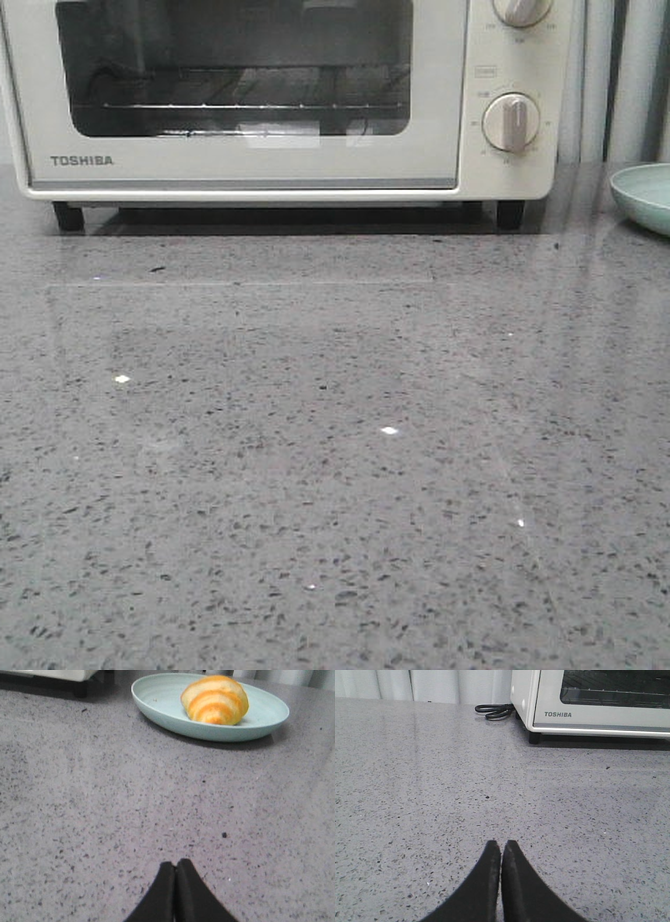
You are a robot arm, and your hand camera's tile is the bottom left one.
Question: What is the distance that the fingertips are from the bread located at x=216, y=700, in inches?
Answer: 10.2

